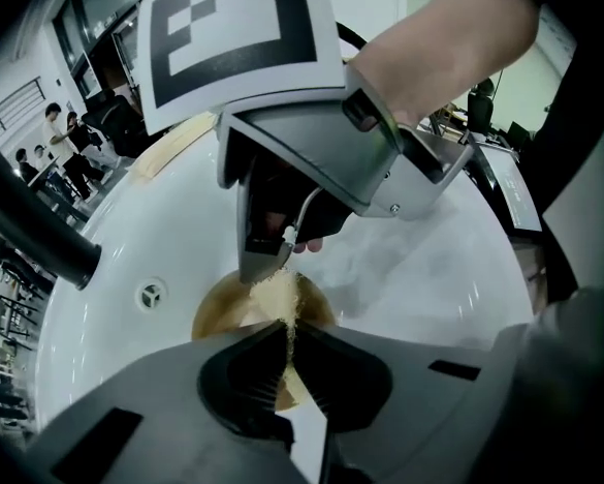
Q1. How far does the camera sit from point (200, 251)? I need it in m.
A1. 0.116

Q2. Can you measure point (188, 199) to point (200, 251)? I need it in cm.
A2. 6.1

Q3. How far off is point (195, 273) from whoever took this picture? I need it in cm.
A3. 10.9

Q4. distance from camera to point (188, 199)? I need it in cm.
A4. 13.1

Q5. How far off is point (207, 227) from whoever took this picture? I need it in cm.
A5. 12.6

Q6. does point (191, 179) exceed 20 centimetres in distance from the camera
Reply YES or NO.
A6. NO

